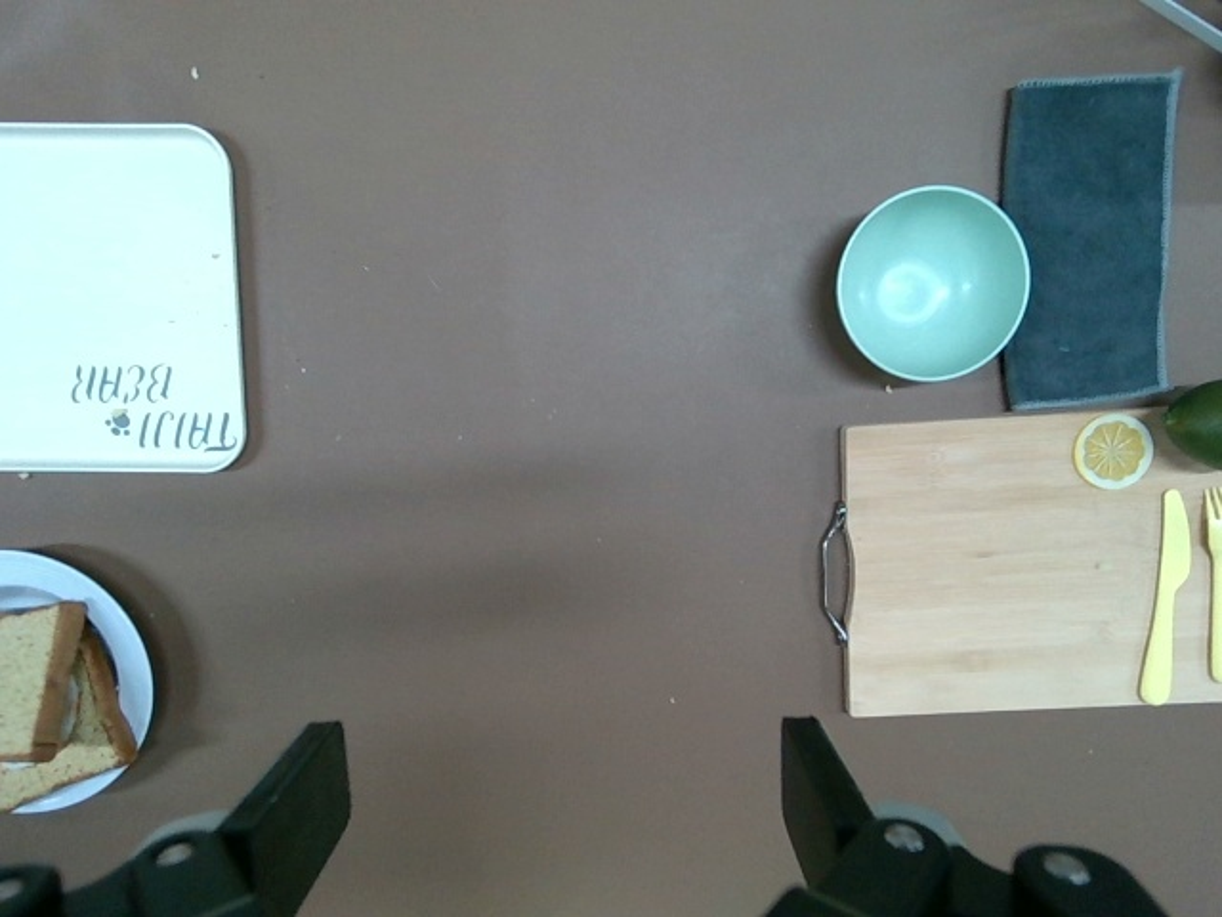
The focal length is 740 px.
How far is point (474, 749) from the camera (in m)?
0.62
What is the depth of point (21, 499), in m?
0.60
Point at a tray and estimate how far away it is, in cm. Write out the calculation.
Position in the image: (121, 367)
Edges: (123, 125), (123, 470)
Apparent span = 470 - 125 = 345 px
Real span: about 26.9 cm
Depth = focal length * real span / apparent span = 740 * 26.9 / 345 = 57.7 cm
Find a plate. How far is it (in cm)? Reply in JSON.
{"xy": [35, 581], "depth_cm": 58.1}
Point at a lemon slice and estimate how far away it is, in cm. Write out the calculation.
Position in the image: (1114, 447)
Edges: (1074, 450), (1152, 450)
Apparent span = 1152 - 1074 = 78 px
Real span: about 5.9 cm
Depth = focal length * real span / apparent span = 740 * 5.9 / 78 = 56.0 cm
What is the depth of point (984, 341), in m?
0.52
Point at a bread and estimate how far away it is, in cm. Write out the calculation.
Position in the image: (41, 639)
Edges: (42, 608), (42, 759)
Apparent span = 759 - 608 = 151 px
Real span: about 11.0 cm
Depth = focal length * real span / apparent span = 740 * 11.0 / 151 = 53.9 cm
